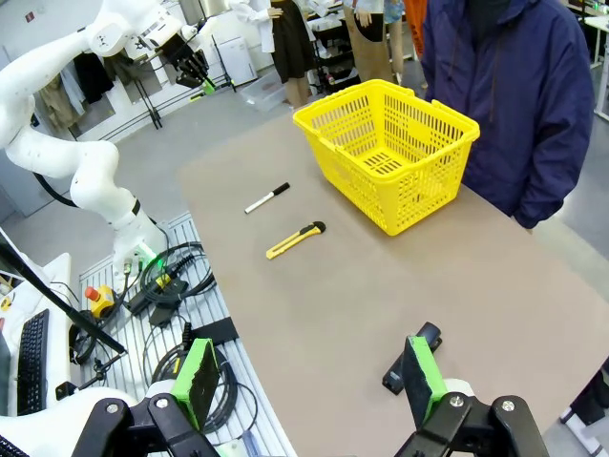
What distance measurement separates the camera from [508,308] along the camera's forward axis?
0.497 metres

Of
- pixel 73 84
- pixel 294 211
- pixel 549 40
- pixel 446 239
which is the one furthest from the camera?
pixel 73 84

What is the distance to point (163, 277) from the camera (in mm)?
855

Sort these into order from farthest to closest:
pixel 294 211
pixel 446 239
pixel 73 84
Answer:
pixel 73 84, pixel 294 211, pixel 446 239

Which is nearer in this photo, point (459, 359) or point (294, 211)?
point (459, 359)

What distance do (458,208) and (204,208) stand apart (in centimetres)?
71.2

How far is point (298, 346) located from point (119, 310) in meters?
0.559

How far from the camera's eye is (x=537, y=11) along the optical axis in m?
0.410

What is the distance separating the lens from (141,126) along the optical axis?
391.3 centimetres

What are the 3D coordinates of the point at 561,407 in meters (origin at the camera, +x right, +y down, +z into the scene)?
(0.376, 0.255, 0.355)

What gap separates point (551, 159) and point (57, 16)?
14.115 ft

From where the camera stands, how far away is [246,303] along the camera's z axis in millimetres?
714

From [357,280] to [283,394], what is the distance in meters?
0.252

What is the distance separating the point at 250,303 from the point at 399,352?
32.8 centimetres

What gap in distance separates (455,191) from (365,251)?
227 mm

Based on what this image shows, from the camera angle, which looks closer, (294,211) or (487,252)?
(487,252)

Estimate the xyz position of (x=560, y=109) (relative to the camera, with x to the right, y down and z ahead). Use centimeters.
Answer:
(44.9, -21.2, 46.7)

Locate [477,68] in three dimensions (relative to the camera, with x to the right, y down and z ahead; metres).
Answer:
(0.339, -0.315, 0.575)

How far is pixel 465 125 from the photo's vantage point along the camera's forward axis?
1.884 feet

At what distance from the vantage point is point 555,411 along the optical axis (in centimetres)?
35.7

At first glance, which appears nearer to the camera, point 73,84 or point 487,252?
point 487,252

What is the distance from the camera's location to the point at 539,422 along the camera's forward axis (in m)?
0.357

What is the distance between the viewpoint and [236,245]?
0.853 meters
